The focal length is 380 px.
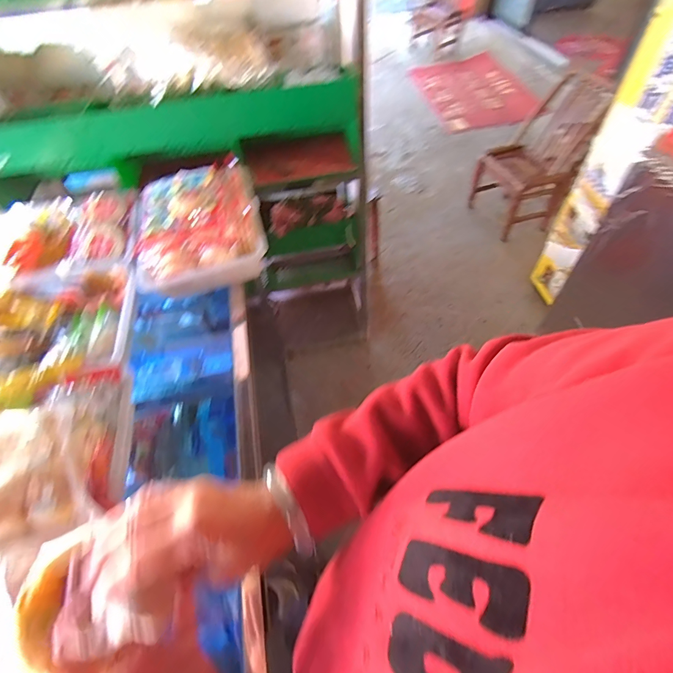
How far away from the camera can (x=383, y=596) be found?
228mm

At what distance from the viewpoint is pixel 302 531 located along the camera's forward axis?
286 mm

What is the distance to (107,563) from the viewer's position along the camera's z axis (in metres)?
0.252

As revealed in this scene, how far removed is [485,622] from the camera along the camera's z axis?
17.2 cm

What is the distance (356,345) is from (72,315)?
1.086 meters

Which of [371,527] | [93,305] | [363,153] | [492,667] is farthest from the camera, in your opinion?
[363,153]

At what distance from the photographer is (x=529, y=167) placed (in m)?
1.874

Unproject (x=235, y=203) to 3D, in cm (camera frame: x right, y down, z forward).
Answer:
(-20.8, -27.5, 78.9)

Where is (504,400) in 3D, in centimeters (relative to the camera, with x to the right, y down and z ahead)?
(11.7, 4.5, 26.7)

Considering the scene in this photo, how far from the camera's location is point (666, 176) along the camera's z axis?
87.1 centimetres

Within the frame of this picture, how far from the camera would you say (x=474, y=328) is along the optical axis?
1.559 m

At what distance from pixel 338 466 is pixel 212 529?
0.098 m

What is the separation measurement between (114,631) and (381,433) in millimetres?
215

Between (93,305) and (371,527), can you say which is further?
(93,305)

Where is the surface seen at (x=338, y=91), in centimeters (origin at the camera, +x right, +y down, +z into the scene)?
(0.5, -57.3, 89.7)

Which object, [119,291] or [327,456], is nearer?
[327,456]

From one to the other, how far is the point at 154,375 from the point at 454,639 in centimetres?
91.3

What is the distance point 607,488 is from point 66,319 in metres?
0.830

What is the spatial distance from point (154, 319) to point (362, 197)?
0.674 meters

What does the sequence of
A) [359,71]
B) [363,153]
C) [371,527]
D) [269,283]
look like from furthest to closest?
[269,283] > [363,153] > [359,71] > [371,527]

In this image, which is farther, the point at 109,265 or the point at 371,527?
the point at 109,265

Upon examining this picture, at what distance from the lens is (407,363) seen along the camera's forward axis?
1555mm

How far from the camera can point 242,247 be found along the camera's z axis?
75.5 cm
